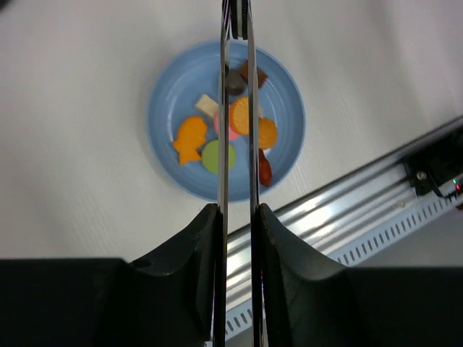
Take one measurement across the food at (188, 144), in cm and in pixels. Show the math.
True span ~ 6.3 cm
Edge pixels: (183, 164), (196, 115)
Apparent span = sqrt((196 - 183)**2 + (164 - 115)**2) = 51 px
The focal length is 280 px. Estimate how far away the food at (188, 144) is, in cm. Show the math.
Depth = focal length * true span / apparent span = 280 * 6.3 / 51 = 34.6 cm
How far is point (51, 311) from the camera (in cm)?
3.1
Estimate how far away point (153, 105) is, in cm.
33.3
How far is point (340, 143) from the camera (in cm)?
41.1
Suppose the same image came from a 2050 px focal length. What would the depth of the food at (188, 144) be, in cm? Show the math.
Depth = focal length * true span / apparent span = 2050 * 6.3 / 51 = 253.2 cm
